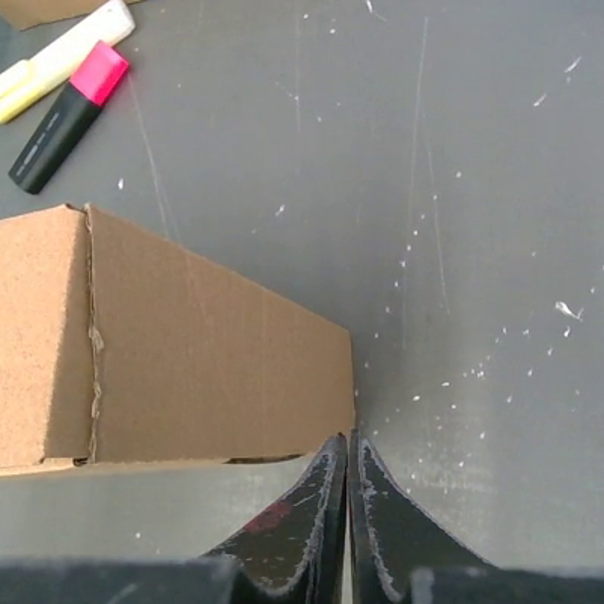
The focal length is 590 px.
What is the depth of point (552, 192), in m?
0.282
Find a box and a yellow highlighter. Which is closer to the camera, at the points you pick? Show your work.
Box: at (56, 338), depth ≈ 12.4 cm
Yellow highlighter: at (36, 76), depth ≈ 37.7 cm
Depths: 12.4 < 37.7
Answer: box
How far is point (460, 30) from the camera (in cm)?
30.7
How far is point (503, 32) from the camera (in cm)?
29.9
